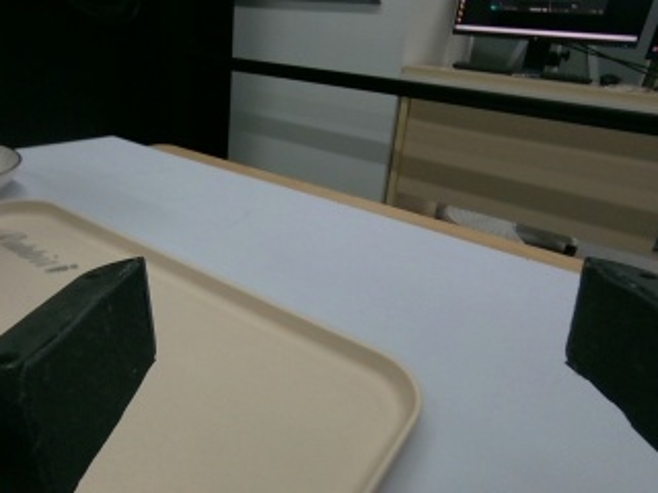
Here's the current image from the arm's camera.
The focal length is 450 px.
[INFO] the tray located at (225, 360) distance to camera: 0.236 m.
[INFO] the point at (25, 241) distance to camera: 0.335 m.
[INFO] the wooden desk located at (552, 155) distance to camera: 1.250 m.
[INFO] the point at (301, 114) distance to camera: 1.622 m.
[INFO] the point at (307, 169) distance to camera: 1.689 m.
